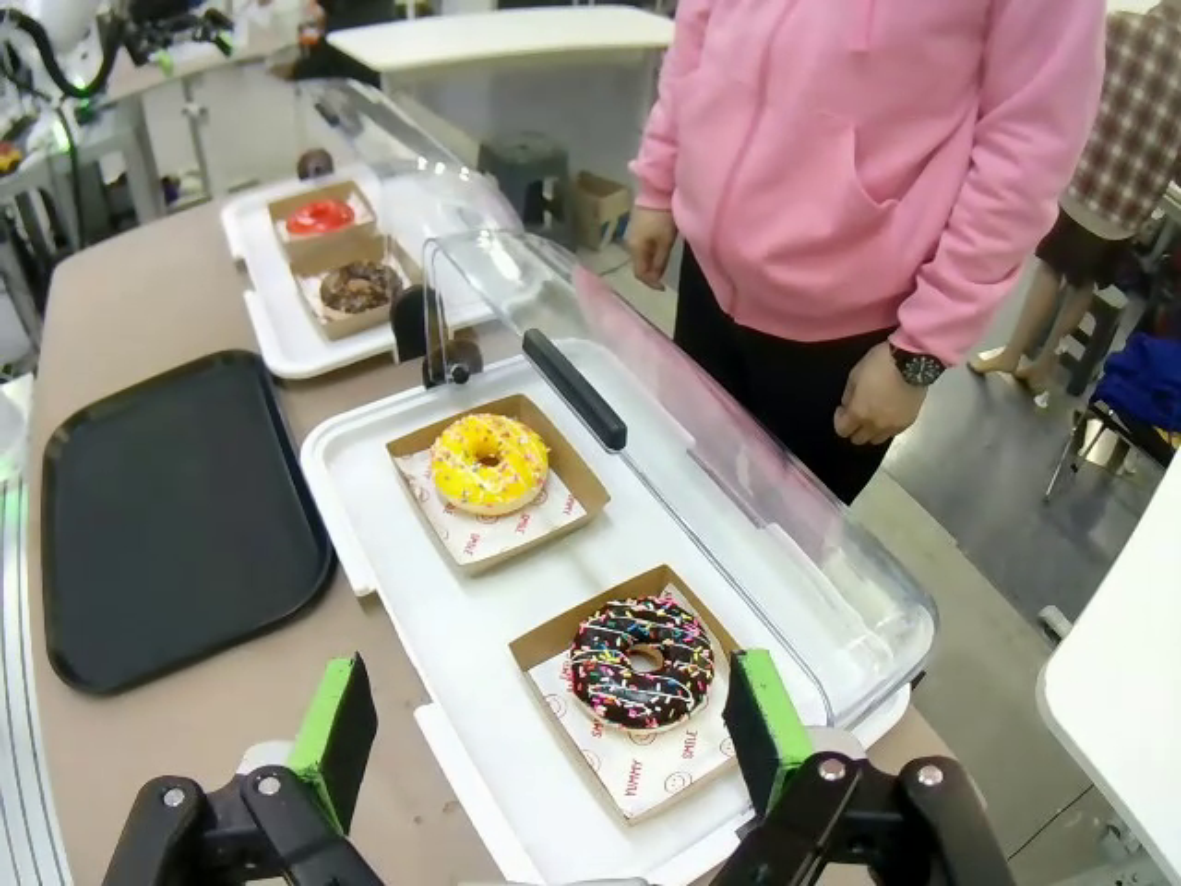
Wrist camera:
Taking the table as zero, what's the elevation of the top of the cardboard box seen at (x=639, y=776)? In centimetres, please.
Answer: 2.1 centimeters
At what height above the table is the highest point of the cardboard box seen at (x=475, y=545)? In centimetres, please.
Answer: 2.2 centimeters
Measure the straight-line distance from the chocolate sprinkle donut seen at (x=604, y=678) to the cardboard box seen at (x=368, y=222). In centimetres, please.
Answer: 65.3 centimeters
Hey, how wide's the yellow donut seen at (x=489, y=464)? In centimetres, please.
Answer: 9.0 centimeters
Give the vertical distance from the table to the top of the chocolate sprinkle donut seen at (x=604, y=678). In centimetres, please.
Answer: 4.0 centimeters
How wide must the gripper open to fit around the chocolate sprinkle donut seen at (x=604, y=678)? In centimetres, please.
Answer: 9.1 centimeters
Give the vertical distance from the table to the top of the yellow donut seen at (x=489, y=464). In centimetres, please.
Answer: 3.9 centimeters
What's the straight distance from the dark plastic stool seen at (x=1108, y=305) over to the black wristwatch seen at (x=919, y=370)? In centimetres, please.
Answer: 204.3 centimeters
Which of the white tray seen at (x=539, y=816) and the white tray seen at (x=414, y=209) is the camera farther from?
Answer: the white tray seen at (x=414, y=209)
